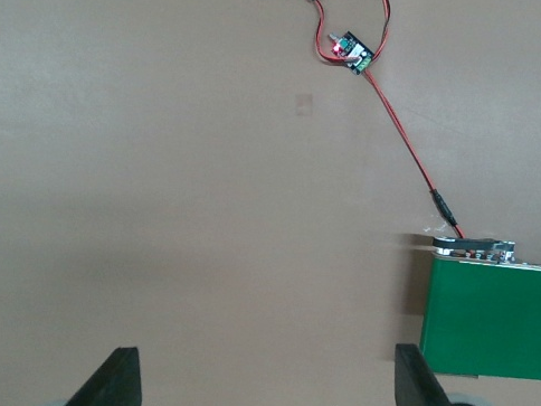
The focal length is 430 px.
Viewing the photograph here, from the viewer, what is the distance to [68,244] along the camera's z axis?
23.92 inches

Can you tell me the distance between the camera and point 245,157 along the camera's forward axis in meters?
0.59

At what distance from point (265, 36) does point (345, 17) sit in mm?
111

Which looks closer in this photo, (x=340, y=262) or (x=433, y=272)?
(x=433, y=272)

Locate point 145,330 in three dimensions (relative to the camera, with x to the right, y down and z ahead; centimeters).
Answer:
(-17.4, 17.8, 62.2)

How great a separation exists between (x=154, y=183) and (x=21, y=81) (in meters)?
0.22

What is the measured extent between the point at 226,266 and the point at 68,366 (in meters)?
0.26

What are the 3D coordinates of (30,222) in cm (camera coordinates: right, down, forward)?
(-32.3, 2.5, 60.4)

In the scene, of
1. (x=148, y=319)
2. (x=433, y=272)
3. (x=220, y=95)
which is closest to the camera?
(x=433, y=272)

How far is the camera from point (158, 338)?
0.62 meters

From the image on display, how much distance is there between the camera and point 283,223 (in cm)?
60.3

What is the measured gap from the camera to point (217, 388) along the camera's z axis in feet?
2.08

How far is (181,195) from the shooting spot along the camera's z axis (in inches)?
23.59

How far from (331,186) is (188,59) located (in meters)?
0.26

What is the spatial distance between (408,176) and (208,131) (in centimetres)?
28.3

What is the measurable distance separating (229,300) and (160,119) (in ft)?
0.87

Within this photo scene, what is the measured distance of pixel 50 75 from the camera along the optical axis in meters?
0.58

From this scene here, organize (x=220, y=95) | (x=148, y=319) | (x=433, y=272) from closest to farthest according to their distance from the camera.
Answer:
(x=433, y=272), (x=220, y=95), (x=148, y=319)

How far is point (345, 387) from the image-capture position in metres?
0.63

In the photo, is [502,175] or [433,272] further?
[502,175]

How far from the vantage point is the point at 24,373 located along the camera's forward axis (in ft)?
2.06

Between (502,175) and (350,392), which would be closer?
(502,175)

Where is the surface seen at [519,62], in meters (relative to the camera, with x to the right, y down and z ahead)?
(0.346, -0.196, 0.574)
